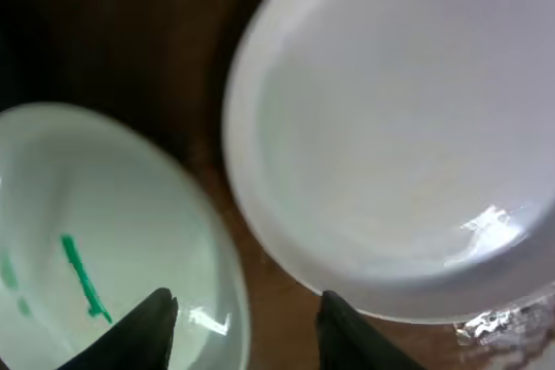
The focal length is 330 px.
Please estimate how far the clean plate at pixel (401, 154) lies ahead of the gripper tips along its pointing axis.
About 9.1 centimeters along the axis.
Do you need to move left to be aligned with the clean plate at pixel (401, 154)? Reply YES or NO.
NO
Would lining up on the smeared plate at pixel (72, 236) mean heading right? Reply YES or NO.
NO
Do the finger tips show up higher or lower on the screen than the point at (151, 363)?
In the photo, the finger tips appear higher than the point at (151, 363).
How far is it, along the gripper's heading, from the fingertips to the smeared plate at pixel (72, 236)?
Something like 9.9 centimeters.
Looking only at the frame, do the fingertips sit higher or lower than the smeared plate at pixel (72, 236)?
In the frame, the fingertips appear lower than the smeared plate at pixel (72, 236).
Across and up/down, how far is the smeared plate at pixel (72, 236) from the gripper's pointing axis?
You'd move 10.6 centimeters left and 4.3 centimeters down.
